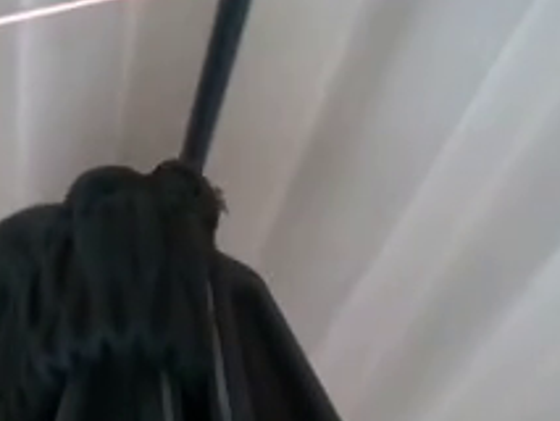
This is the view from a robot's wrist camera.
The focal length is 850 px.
How far are the spot at pixel (235, 35) and the spot at pixel (419, 230) from each other? Measure in inches. Tell me briefly. Answer: 19 inches
In this image, which is closer: the spot at pixel (251, 61) or the spot at pixel (235, 35)? Tell me briefly. Answer: The spot at pixel (235, 35), by the look of it.
From this vantage point, how far off is the spot at pixel (508, 117)? Measure in inches. Tell me briefly. Answer: Estimated at 34 inches.
Work out how far the spot at pixel (303, 114) is from the camera's viewpoint. Measure in inches. Answer in a sentence. Answer: Its depth is about 37 inches.
